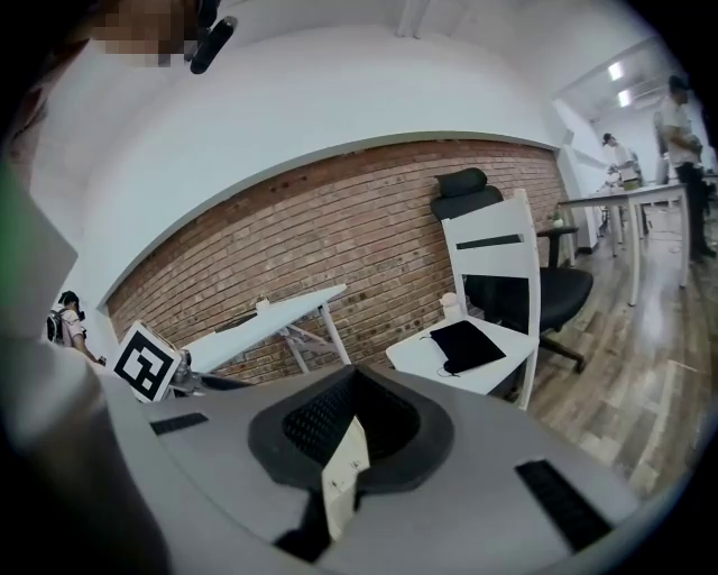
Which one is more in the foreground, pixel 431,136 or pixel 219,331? pixel 219,331
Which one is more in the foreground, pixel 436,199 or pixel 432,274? pixel 436,199
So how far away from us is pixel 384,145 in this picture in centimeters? 87.4 cm
